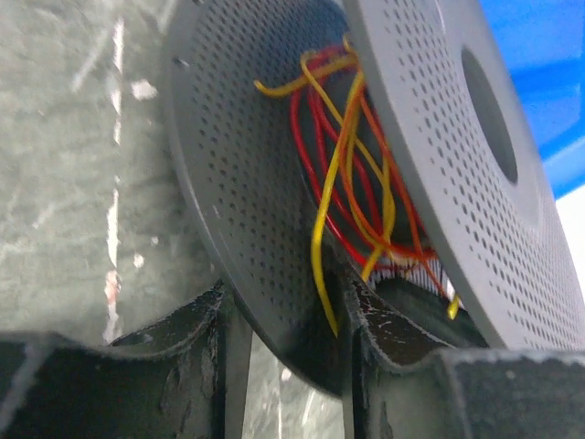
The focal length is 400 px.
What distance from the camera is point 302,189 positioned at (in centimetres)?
15.3

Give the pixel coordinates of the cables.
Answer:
[343,174]

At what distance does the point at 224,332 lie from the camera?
87 mm

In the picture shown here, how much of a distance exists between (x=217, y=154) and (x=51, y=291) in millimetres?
65

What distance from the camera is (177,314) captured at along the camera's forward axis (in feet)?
0.312

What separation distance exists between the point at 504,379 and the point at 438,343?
0.154 feet

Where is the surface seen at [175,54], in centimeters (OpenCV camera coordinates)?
(-3.8, -5.4, 13.0)

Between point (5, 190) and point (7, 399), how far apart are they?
0.102 metres

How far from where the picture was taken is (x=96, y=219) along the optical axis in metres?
0.131

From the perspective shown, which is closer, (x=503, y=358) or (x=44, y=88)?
(x=503, y=358)

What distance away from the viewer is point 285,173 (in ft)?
0.490

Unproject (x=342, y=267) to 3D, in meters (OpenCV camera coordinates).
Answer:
(0.017, 0.016, 0.132)

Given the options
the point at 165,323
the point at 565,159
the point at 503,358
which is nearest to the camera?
the point at 503,358

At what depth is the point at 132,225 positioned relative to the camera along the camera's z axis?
140mm

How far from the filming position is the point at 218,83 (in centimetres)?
13.9

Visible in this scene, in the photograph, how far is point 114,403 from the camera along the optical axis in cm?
4.7

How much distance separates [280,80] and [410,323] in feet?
0.387

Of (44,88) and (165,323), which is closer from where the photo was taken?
(165,323)
